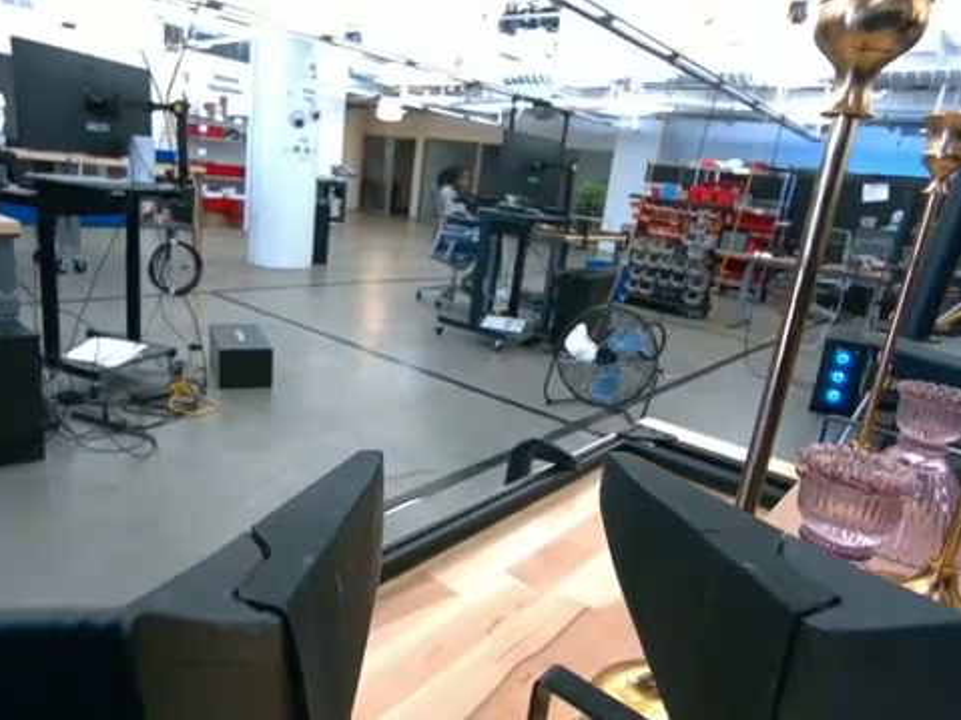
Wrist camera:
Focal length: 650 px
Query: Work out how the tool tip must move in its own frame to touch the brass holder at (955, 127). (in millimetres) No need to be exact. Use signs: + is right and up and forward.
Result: 277, 58, 285
